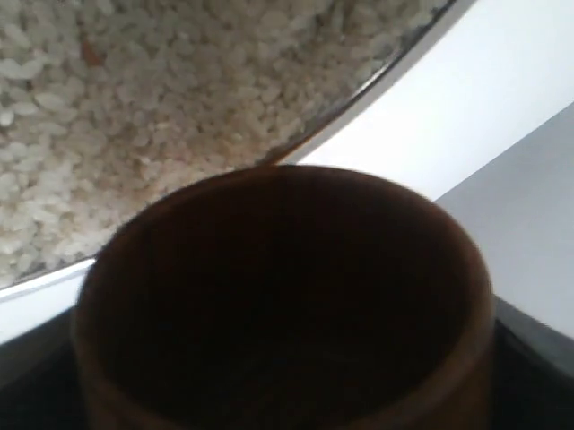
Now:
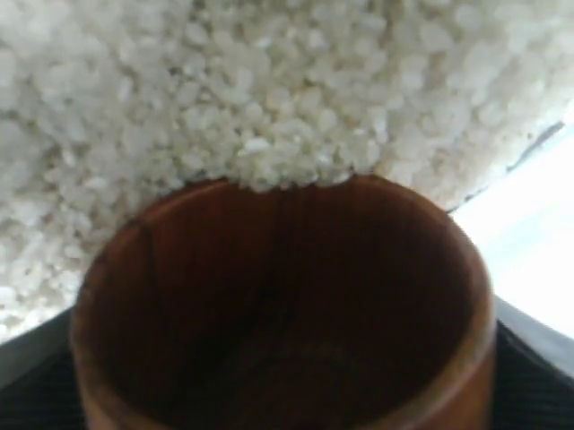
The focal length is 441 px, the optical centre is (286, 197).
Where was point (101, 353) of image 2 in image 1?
on the gripper
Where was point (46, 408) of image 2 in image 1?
on the gripper
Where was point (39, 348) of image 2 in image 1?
on the gripper
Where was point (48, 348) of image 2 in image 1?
on the gripper
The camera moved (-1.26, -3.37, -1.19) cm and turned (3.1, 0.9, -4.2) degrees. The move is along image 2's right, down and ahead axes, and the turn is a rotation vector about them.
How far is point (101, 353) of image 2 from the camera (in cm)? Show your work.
Same point in image 1: it moves with the camera, so can't triangulate
Depth by eye ≈ 7.8 cm
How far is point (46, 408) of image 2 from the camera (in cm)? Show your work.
Same point in image 1: it moves with the camera, so can't triangulate
Depth by eye ≈ 7.4 cm
